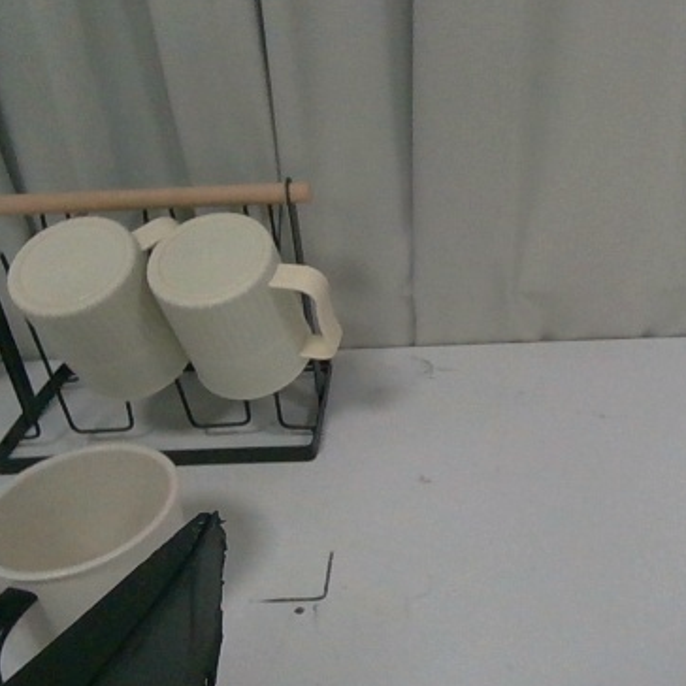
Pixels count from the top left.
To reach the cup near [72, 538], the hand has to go left.
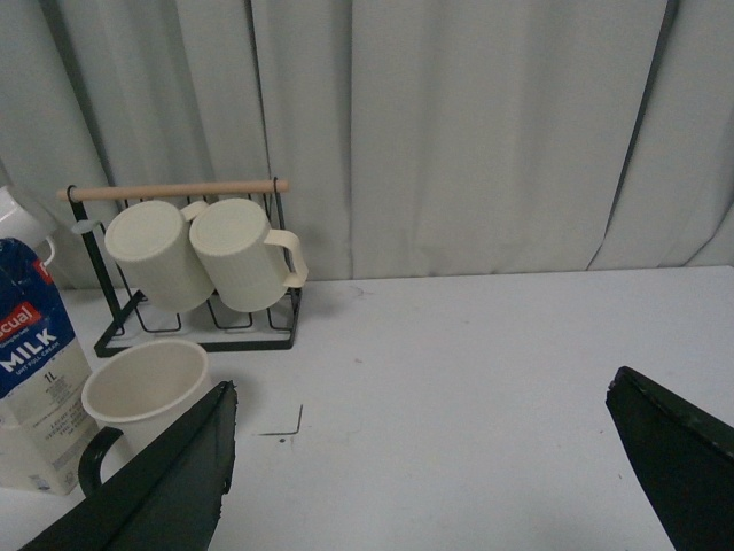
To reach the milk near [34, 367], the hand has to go left.
